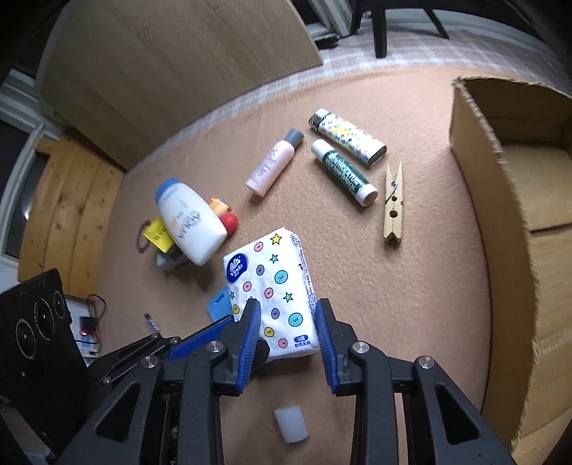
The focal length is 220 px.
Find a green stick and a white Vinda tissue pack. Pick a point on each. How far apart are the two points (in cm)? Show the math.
Green stick: at (343, 172), depth ~ 14.8 cm
White Vinda tissue pack: at (277, 290), depth ~ 12.2 cm
Difference in the image plane ~ 9.0 cm
Depth difference = 14.8 - 12.2 = 2.6 cm
Straight-line distance = sqrt(difference in the image plane**2 + depth difference**2) = sqrt(9.0**2 + 2.6**2) = 9.4 cm
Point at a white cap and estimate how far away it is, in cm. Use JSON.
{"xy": [291, 424], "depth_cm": 12.2}
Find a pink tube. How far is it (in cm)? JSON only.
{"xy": [274, 161], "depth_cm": 18.0}
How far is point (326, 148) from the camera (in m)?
0.160
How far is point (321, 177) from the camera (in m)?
0.172
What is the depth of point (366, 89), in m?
0.172
